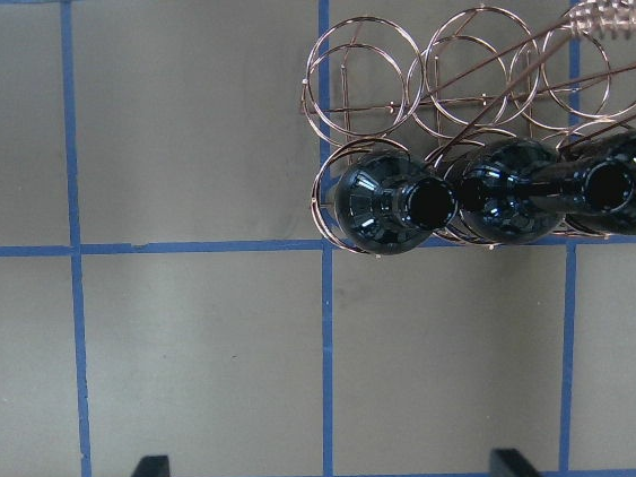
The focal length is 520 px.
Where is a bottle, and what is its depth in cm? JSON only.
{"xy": [516, 192], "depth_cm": 31.9}
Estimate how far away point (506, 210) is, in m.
0.33
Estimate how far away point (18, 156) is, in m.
0.50
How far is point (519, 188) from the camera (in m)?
0.32
